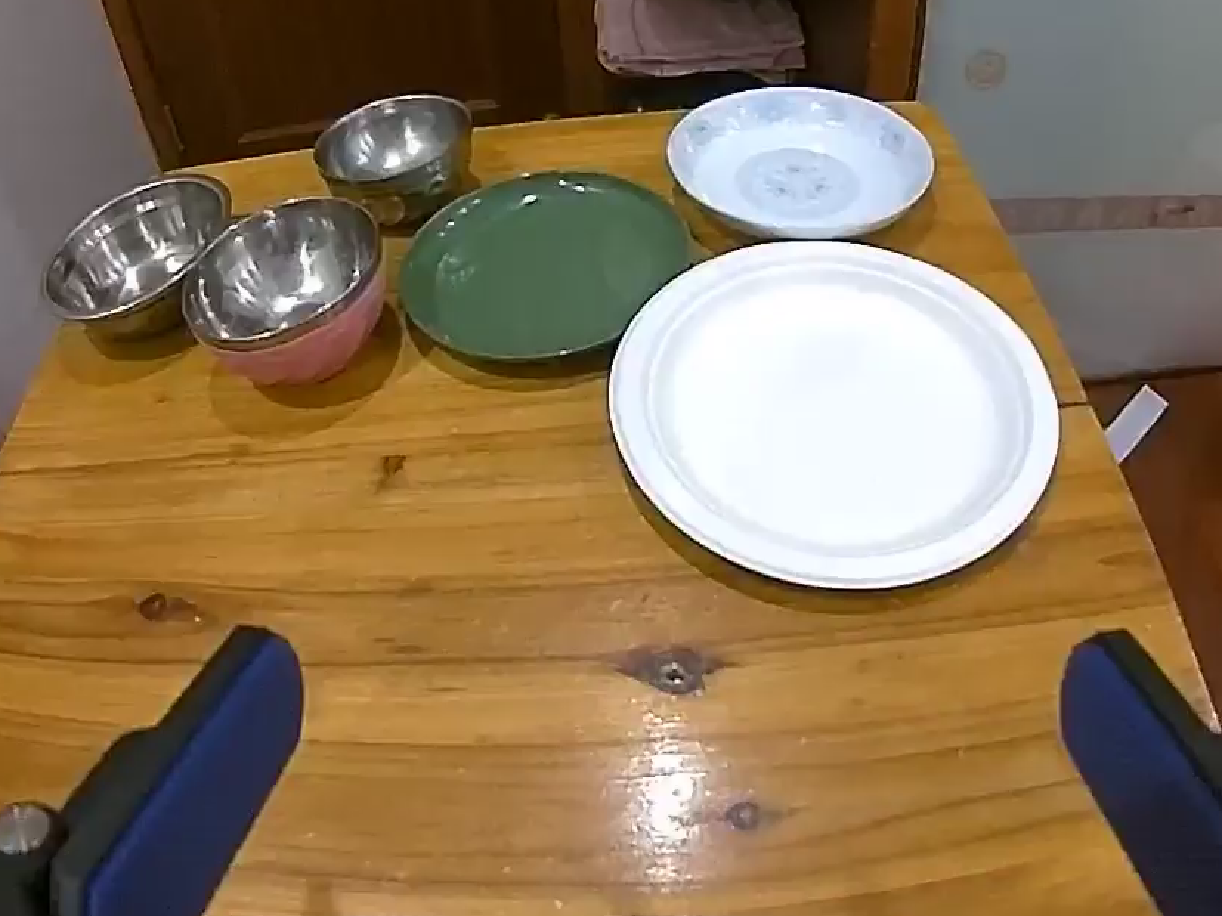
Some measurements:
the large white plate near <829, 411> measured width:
22.7 cm.
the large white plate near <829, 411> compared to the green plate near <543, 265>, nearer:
The large white plate.
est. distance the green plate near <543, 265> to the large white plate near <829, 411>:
20.2 cm.
